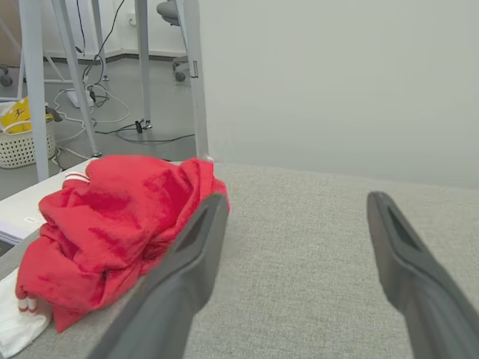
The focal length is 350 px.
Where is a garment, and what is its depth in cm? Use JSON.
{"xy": [116, 214], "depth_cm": 29.6}
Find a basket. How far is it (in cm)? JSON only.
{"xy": [8, 147], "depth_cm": 122.6}
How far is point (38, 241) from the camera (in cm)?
28.0
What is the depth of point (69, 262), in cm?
24.7
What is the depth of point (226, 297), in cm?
27.9
